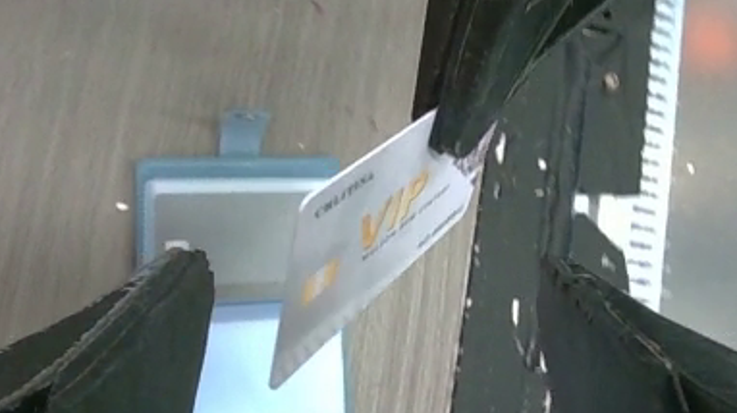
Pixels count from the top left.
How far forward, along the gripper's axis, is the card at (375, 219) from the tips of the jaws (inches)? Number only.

0.6

